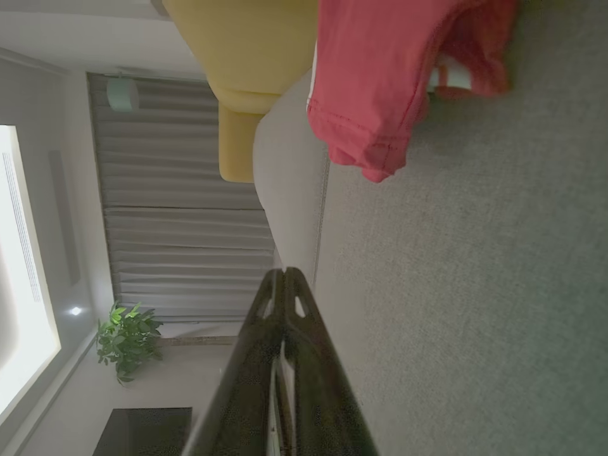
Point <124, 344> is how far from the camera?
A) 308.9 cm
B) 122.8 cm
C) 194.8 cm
A) 308.9 cm
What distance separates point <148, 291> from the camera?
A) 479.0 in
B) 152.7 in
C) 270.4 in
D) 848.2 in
B) 152.7 in
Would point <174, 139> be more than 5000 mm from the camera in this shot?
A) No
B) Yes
A) No
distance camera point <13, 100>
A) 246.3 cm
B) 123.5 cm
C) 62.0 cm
A) 246.3 cm
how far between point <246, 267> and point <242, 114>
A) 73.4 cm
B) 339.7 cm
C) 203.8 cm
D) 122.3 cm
C) 203.8 cm
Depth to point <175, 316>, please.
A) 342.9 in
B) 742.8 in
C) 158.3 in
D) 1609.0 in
C) 158.3 in
